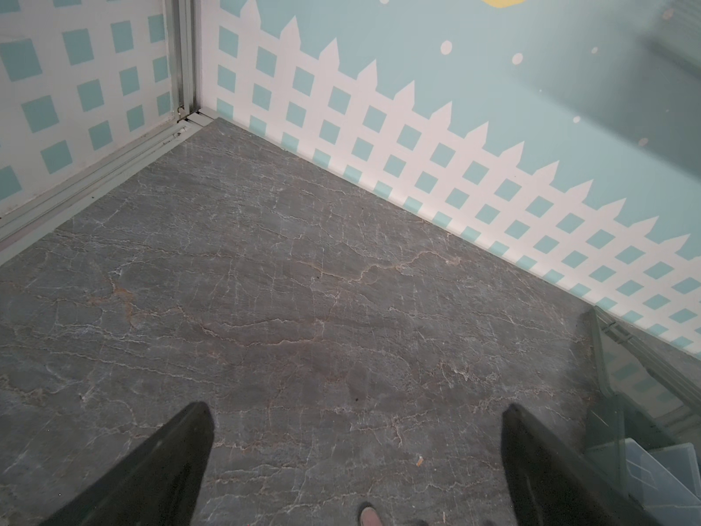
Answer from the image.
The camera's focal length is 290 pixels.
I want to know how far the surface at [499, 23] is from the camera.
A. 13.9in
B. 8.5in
A
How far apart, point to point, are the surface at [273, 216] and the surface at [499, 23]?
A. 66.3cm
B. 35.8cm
B
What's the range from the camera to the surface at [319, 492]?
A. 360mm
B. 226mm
B
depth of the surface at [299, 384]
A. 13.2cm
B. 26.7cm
B
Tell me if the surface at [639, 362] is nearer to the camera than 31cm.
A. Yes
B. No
B
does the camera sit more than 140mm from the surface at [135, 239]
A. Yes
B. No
A
